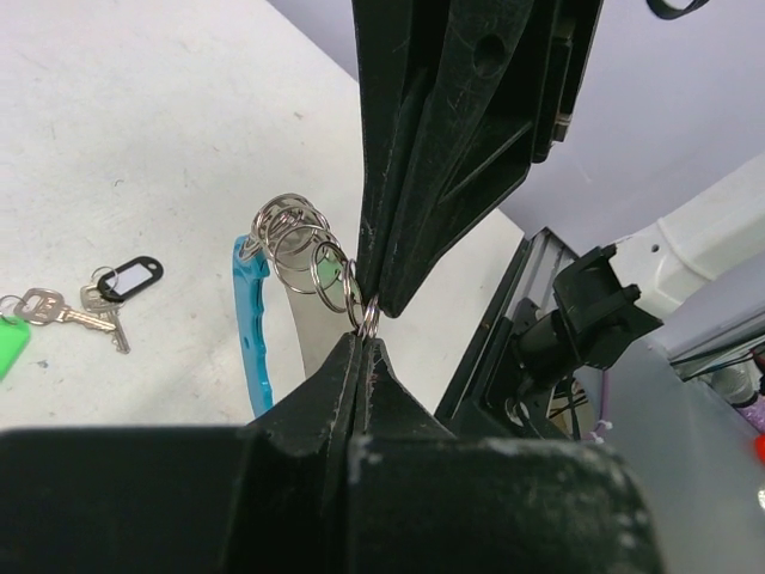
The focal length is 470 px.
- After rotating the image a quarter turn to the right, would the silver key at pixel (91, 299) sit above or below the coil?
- Above
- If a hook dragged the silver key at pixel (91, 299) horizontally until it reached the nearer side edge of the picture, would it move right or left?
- Left
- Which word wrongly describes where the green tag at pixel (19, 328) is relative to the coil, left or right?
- Right
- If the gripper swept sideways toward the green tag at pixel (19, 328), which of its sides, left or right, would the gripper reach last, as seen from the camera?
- Left
